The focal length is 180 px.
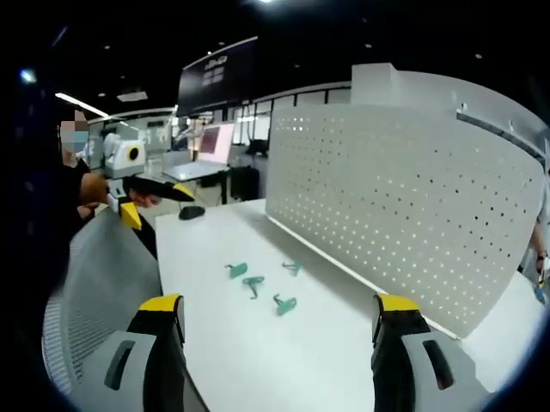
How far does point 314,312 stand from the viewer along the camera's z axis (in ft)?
0.94

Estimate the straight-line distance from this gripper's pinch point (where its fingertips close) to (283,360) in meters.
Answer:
0.17

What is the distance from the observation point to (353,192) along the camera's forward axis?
0.36m

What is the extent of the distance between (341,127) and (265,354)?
1.451 ft

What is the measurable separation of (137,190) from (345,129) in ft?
1.41

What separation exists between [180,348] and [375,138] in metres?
0.39

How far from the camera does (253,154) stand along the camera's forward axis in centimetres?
280.2

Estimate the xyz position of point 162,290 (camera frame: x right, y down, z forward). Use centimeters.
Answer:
(-22.8, 15.5, 28.4)

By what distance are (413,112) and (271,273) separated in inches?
16.88

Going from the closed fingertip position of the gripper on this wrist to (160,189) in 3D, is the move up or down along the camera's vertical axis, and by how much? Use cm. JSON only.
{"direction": "up", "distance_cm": 9.7}

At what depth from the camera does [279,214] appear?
580 mm

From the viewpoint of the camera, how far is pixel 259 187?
270.8cm

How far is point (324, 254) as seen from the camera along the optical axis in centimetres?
45.3

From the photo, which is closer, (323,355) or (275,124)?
(323,355)

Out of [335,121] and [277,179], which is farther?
[277,179]

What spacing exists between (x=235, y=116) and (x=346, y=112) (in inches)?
264.49

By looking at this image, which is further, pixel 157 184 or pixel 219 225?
pixel 219 225

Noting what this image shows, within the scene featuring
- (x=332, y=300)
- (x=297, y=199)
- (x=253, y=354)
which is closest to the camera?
(x=253, y=354)

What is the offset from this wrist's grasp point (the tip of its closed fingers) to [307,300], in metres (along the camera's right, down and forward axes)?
(0.044, 0.113, 0.187)

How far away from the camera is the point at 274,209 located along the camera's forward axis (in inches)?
23.60

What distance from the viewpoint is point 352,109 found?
0.31 meters

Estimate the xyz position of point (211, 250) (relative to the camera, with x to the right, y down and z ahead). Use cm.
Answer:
(-16.9, 9.6, 43.6)

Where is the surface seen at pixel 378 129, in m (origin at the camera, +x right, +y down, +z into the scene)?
(0.188, -0.157, 0.278)

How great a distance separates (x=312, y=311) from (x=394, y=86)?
9.899ft

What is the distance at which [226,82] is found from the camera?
63.7 cm

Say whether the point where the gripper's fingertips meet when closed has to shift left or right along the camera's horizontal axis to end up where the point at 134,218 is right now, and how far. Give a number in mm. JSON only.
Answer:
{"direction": "left", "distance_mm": 197}

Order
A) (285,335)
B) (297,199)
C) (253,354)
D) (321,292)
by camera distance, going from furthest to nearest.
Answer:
(297,199), (321,292), (285,335), (253,354)
